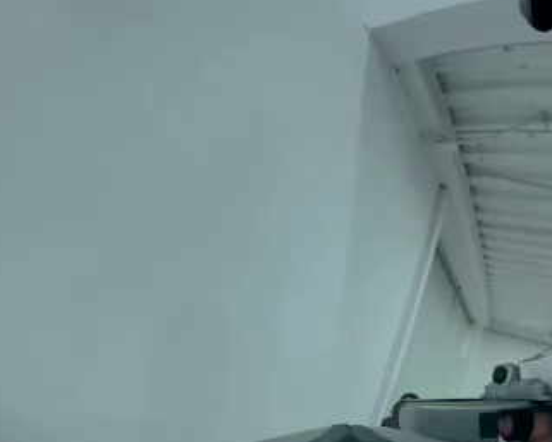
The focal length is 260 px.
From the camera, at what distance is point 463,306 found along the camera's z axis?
10.022ft

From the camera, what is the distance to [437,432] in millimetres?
115

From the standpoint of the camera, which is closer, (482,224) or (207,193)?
(207,193)

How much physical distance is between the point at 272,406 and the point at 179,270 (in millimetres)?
537

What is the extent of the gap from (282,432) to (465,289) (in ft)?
10.156

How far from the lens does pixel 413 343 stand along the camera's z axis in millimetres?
1862

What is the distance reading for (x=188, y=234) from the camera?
0.612 metres

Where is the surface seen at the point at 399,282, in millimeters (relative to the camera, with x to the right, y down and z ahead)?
(673, 320, 1289)

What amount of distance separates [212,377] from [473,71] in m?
1.780

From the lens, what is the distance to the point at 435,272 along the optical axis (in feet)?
7.077

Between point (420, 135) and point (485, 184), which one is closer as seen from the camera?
point (420, 135)

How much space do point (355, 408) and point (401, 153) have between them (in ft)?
4.404

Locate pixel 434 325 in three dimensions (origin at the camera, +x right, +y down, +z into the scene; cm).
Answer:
(163.3, 103.9, 221.0)

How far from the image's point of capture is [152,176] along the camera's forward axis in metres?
0.568

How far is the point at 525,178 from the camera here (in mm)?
1350

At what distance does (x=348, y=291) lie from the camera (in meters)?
0.984

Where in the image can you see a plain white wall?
[105, 174]

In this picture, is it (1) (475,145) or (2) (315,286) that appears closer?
(2) (315,286)
